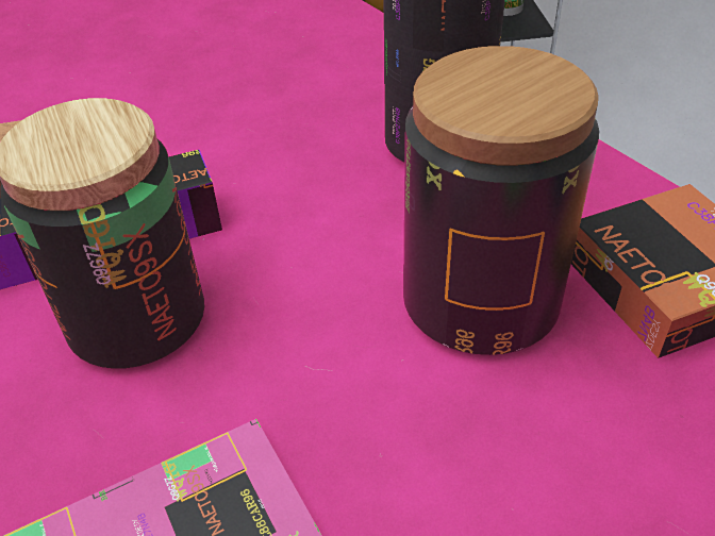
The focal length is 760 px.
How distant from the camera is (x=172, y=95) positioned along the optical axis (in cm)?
63.1

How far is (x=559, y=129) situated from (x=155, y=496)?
0.807ft

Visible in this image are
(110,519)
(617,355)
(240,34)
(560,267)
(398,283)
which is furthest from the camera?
(240,34)

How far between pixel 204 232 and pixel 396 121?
0.152 m

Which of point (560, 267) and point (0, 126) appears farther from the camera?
point (0, 126)

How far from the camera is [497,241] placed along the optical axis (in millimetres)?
355

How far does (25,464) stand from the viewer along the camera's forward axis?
1.236ft

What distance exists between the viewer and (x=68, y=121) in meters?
0.367

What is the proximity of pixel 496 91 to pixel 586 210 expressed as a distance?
18.5 centimetres

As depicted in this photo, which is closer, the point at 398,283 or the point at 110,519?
the point at 110,519

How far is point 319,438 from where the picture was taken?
383 mm

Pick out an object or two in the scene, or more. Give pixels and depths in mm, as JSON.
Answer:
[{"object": "box", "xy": [680, 269], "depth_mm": 418}, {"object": "jar", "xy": [495, 195], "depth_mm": 336}]

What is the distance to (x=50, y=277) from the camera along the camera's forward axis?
36.9cm

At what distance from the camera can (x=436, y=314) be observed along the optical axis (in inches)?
15.93

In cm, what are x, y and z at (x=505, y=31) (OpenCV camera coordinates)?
(27.7, -44.3, 143.0)

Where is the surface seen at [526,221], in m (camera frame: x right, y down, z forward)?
(0.076, -0.021, 0.347)

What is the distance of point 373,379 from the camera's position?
409 mm

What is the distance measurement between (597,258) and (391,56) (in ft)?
0.605
